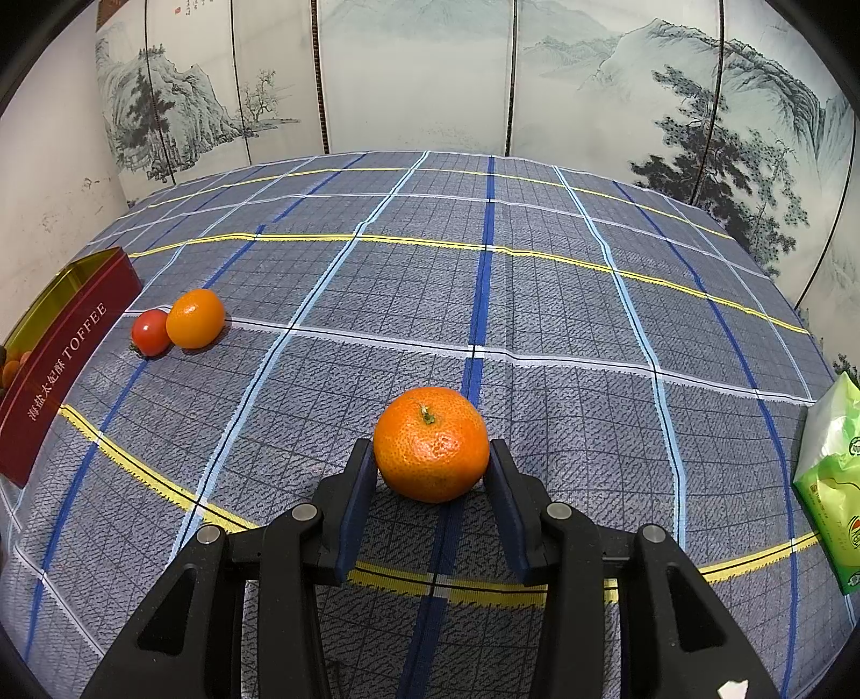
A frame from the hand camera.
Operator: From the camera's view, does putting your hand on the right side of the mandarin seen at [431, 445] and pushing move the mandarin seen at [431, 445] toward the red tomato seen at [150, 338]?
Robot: Yes
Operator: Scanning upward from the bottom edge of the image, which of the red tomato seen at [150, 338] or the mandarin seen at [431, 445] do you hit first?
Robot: The mandarin
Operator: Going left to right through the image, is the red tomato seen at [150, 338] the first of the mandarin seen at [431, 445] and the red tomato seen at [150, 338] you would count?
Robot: Yes
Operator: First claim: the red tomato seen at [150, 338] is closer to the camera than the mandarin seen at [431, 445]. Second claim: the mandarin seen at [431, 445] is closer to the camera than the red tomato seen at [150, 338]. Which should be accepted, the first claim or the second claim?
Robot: The second claim
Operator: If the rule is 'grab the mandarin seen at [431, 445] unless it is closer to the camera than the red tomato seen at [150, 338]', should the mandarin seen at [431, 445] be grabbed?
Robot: No
